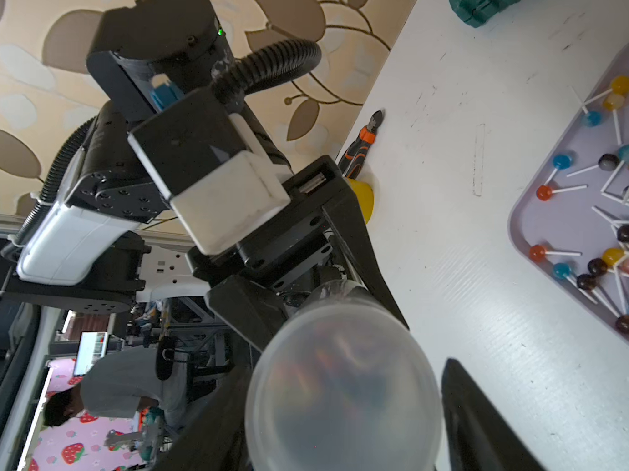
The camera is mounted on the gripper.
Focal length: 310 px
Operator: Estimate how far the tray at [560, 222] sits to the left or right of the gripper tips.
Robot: right: 0.213 m
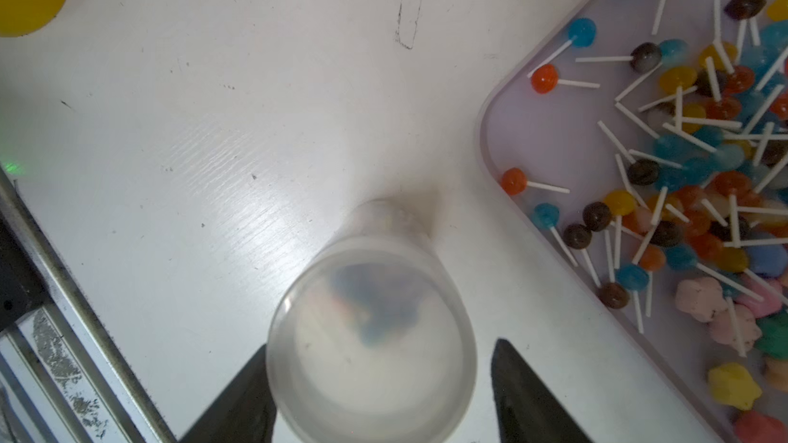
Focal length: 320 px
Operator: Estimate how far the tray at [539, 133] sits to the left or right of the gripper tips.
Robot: right: 0.094 m
